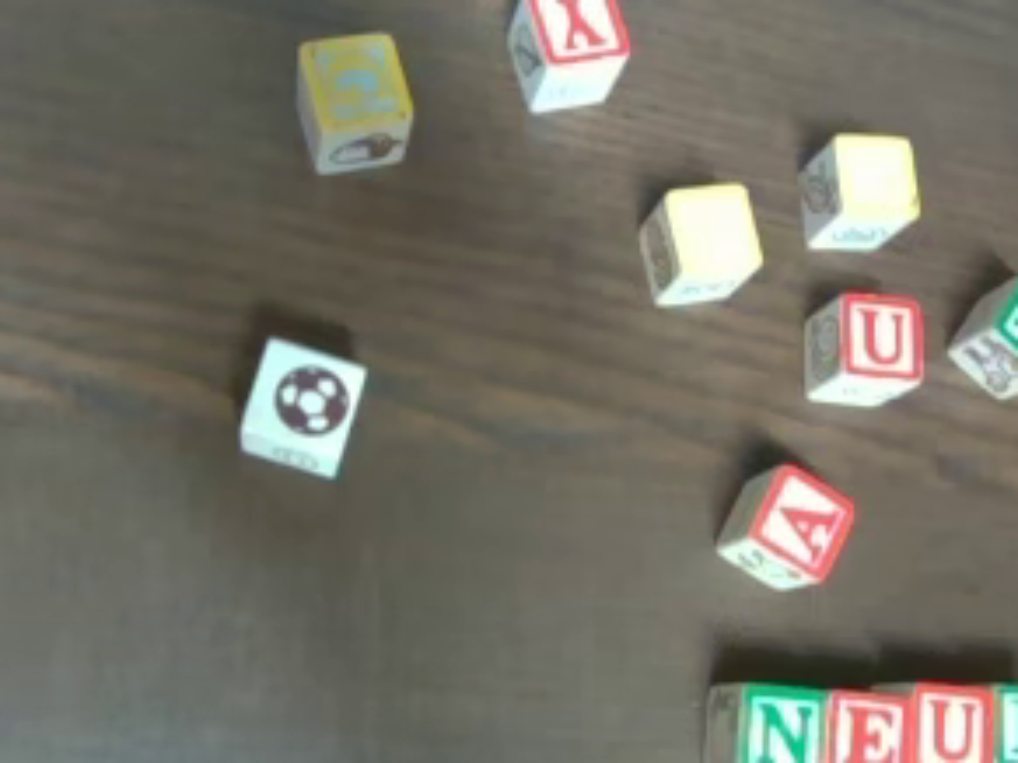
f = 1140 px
can you tell me if the patterned cube at (869, 327) is down or up from the yellow-faced cube at (355, 99) in the picture? down
Which horizontal direction in the frame leads the patterned cube at (869, 327) to the yellow-faced cube at (355, 99)? left
Would the robot find the yellow-faced cube at (355, 99) too wide for its fingers, which open to 1.8 cm? Return a boolean. True
is the patterned cube at (869, 327) narrow enough for a gripper opening of 8.7 cm? Return a boolean. True
